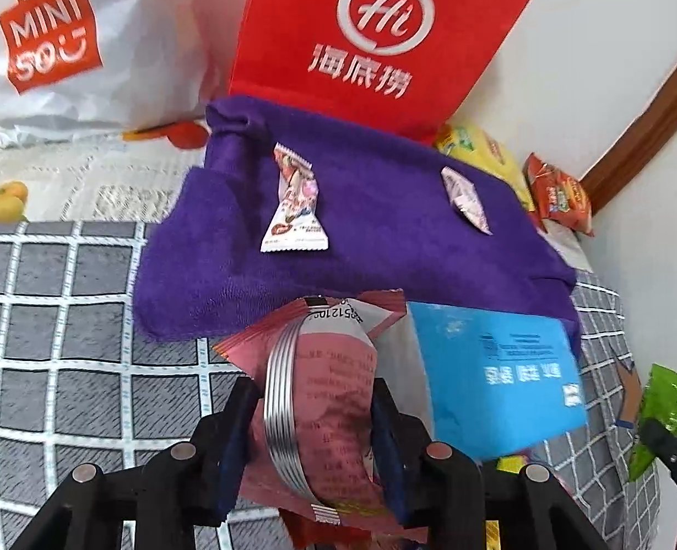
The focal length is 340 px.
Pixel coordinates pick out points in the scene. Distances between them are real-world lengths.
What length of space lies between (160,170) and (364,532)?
0.275 m

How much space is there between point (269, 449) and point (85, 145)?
0.955ft

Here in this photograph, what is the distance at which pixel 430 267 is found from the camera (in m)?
0.274

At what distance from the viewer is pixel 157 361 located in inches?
6.08

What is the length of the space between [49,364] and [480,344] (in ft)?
0.752

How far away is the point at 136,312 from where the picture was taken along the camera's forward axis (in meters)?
0.153

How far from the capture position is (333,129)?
30.7 cm

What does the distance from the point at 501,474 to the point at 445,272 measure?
0.221 meters

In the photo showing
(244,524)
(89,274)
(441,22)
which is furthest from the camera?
(441,22)

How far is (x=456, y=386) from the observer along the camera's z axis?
0.148 metres

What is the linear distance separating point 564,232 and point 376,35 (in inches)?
18.50

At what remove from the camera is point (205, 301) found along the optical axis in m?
0.156

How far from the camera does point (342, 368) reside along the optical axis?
4.06 inches

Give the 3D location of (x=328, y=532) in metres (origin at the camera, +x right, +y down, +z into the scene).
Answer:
(-0.002, 0.102, 0.108)

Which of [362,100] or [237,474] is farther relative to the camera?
[362,100]

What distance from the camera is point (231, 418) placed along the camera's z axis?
0.084 m

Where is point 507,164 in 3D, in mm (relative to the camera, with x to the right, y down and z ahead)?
(241, -159, 423)

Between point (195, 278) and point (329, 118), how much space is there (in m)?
0.220

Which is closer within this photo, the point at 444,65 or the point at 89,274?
the point at 89,274

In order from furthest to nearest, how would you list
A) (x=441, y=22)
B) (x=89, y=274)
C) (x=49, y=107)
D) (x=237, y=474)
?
(x=441, y=22), (x=49, y=107), (x=89, y=274), (x=237, y=474)

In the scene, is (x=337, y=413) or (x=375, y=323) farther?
(x=375, y=323)

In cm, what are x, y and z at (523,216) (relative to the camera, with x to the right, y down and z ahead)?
(22.3, -7.3, 36.1)

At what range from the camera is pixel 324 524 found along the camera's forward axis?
0.108 m
